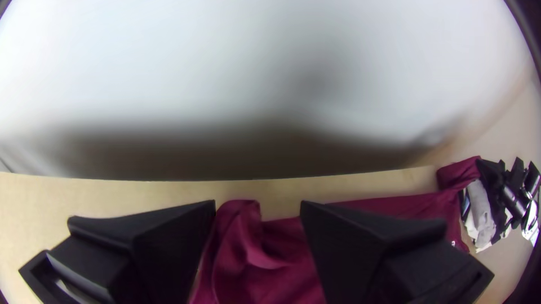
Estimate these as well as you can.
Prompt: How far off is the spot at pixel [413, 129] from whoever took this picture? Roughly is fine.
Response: 37cm

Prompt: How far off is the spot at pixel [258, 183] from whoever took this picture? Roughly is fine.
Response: 16cm

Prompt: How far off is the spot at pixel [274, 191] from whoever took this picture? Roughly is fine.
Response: 16cm

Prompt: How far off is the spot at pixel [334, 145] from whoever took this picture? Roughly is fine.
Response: 36cm

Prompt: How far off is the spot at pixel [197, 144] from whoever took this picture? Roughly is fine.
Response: 29cm

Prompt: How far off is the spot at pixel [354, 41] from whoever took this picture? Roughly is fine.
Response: 16cm

